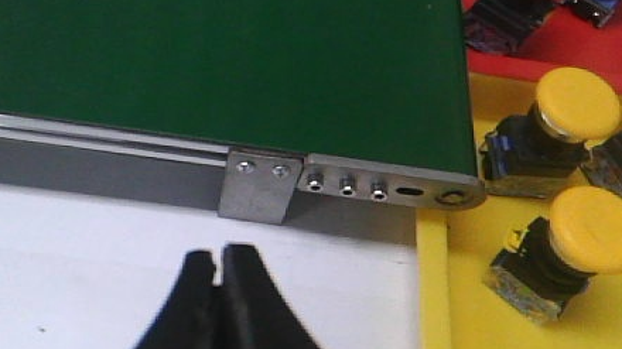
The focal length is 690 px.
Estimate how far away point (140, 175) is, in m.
0.33
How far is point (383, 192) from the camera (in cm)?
30.4
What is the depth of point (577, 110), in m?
0.31
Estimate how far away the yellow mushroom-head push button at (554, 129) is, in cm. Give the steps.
Physical size ~ 8.0 cm
Opposite edges: (494, 193), (602, 79)
Apparent size = sqrt((602 - 494)**2 + (193 - 79)**2) = 157 px
Depth = focal length * physical size / apparent size = 690 * 8.0 / 157 = 35.2 cm
